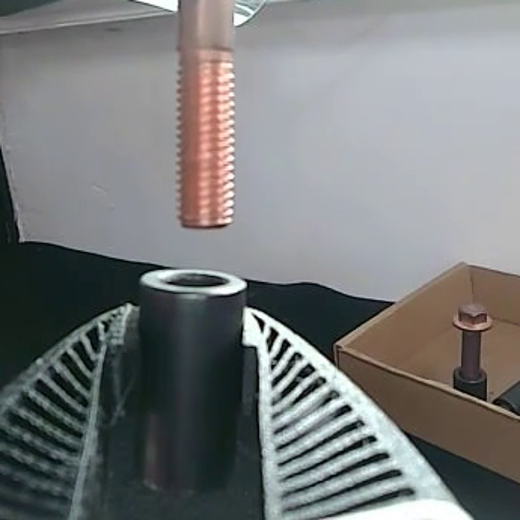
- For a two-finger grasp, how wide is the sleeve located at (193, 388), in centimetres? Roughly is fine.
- Looks like 2 centimetres.
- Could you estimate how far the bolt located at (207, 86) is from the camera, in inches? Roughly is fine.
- 5 inches, roughly.
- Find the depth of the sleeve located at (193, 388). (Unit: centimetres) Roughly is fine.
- I'd say 13 centimetres.
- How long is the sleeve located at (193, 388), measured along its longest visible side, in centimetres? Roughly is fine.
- I'd guess 4 centimetres.
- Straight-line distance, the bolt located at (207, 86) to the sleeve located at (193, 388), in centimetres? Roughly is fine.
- Approximately 6 centimetres.
